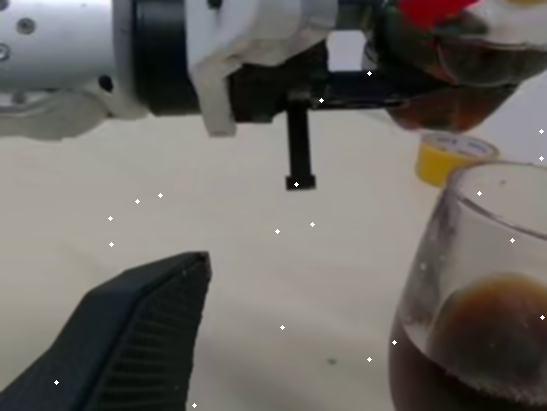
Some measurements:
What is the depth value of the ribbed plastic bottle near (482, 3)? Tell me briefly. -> Close to 172mm.
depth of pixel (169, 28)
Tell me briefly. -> 218mm.
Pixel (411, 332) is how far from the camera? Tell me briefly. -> 169mm from the camera.
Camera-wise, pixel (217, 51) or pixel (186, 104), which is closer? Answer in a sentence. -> It looks like pixel (217, 51) is nearer.
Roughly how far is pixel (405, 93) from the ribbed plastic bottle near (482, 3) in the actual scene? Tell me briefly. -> approx 56mm
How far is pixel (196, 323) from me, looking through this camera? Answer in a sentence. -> The depth is 97mm.
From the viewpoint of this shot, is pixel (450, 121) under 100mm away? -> no
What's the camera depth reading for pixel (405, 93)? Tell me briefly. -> 224mm, roughly.
